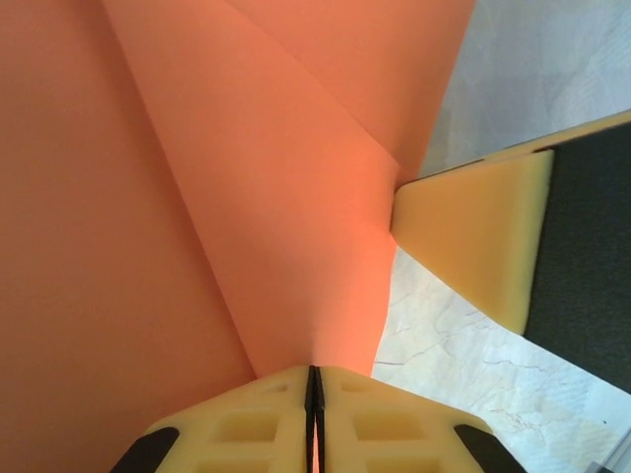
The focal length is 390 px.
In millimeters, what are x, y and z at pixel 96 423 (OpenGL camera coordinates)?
(-38, -32, -66)

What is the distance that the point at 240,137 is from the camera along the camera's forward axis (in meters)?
0.070

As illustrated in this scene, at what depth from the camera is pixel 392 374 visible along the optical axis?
0.394 ft

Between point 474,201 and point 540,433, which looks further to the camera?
point 540,433

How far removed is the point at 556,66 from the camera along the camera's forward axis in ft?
0.478

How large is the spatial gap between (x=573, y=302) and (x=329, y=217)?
0.048 metres

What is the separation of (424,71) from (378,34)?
1.9 cm

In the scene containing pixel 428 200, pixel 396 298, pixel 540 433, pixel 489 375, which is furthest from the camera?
pixel 540 433

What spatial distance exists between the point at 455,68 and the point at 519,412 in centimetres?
18.1

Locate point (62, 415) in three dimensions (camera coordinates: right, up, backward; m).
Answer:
(-0.041, -0.029, -0.062)

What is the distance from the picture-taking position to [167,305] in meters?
0.069

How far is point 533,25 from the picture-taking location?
12.9 centimetres

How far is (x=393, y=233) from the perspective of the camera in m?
0.101

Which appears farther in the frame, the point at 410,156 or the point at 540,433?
the point at 540,433

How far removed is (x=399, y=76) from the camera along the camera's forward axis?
0.307 ft

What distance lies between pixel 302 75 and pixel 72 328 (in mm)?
60

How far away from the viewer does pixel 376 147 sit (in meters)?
0.092

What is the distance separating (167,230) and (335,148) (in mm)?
39

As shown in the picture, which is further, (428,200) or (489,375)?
(489,375)

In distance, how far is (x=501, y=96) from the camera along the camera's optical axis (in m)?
0.126

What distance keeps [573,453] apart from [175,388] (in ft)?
1.163

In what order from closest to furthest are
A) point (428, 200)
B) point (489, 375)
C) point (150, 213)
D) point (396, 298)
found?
point (150, 213), point (428, 200), point (396, 298), point (489, 375)

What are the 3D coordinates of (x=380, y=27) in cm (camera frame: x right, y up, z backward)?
(1.4, 4.6, -8.7)
